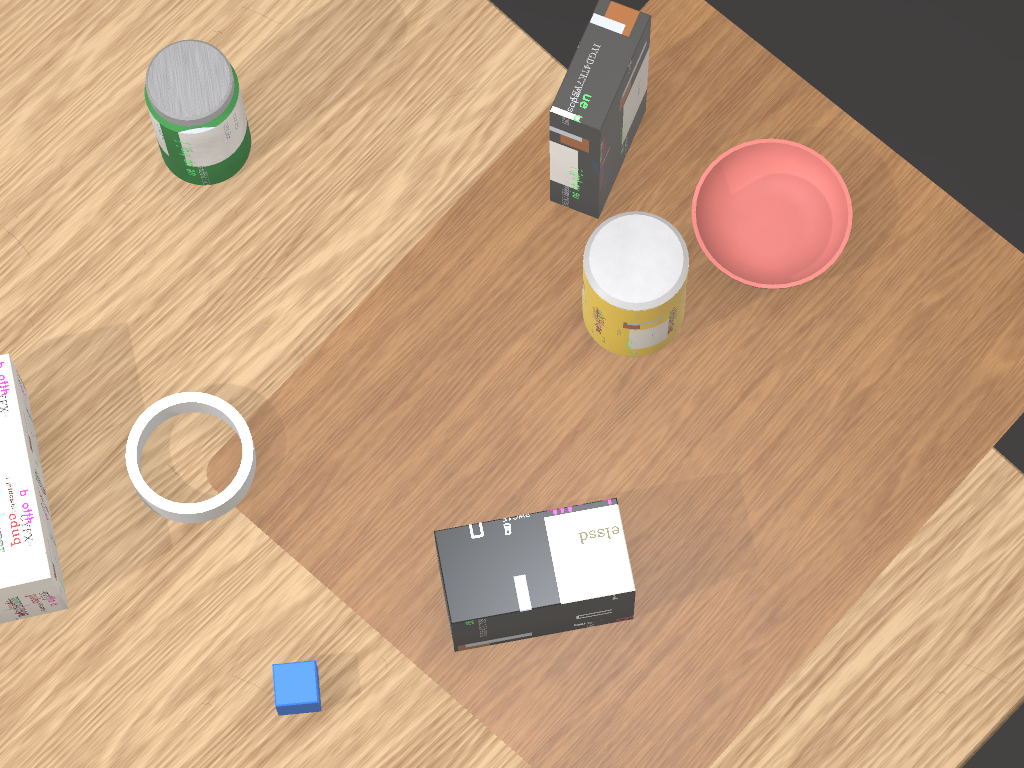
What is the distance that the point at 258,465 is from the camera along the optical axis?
241.4cm

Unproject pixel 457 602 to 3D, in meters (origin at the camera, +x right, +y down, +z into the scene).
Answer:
(-0.037, 0.150, 2.296)

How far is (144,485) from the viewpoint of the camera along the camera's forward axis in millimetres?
2385

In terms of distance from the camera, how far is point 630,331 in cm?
237.7

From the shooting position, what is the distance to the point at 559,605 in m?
2.298

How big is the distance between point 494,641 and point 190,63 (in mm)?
462

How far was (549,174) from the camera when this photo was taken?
248.1 centimetres

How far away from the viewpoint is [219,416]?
242.0 cm

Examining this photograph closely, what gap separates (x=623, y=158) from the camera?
2.476m

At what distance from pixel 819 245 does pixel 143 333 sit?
49.8 cm

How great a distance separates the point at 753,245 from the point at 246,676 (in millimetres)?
486

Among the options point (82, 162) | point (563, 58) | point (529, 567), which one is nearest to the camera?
point (529, 567)

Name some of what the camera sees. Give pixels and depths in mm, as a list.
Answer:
- can (634, 283): 2336 mm
- box (535, 574): 2302 mm

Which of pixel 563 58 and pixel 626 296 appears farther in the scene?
pixel 563 58

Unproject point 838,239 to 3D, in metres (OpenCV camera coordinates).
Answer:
(0.238, -0.105, 2.440)

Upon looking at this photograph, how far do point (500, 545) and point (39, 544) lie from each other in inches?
12.50

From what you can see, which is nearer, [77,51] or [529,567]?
[529,567]

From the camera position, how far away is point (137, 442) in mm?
2395
